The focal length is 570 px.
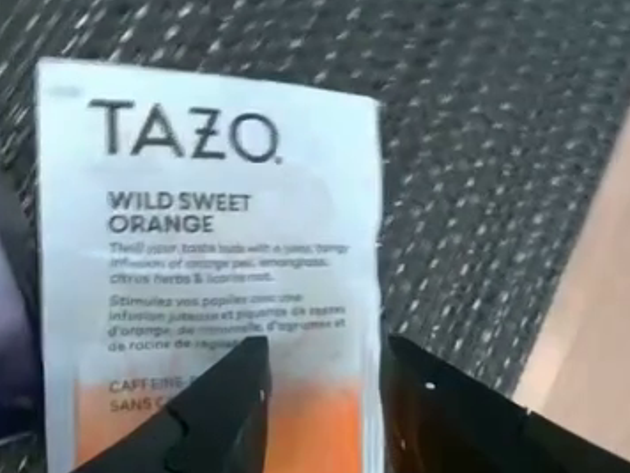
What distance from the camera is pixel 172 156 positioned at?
0.114 metres

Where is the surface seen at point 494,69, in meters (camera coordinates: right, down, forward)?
(0.044, -0.041, 0.149)

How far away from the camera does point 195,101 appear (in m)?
0.116

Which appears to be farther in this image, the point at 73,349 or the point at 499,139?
the point at 499,139

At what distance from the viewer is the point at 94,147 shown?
10.7 centimetres

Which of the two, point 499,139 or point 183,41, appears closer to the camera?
point 183,41

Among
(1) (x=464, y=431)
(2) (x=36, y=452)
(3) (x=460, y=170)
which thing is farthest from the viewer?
(3) (x=460, y=170)

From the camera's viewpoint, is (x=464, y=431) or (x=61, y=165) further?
(x=61, y=165)

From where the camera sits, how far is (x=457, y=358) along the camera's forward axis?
0.144m

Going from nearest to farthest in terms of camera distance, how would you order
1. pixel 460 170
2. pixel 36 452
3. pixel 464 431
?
pixel 464 431 < pixel 36 452 < pixel 460 170

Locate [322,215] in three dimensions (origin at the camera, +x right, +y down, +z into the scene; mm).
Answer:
(1, -5, 128)

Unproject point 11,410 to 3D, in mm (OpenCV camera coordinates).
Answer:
(-56, 32, 98)

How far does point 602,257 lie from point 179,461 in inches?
5.64

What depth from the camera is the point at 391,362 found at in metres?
0.096

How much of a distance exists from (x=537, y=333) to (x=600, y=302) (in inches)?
0.95

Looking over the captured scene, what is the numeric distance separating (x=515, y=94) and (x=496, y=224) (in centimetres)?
3.3

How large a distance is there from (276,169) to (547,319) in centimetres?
8.5

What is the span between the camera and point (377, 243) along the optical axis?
5.27 inches

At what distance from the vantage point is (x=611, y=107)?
16.6 cm

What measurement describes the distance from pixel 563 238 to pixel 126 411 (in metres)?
0.119

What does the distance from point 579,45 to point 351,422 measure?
4.53 inches

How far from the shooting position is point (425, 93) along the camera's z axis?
141 millimetres

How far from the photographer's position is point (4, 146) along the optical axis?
100 mm
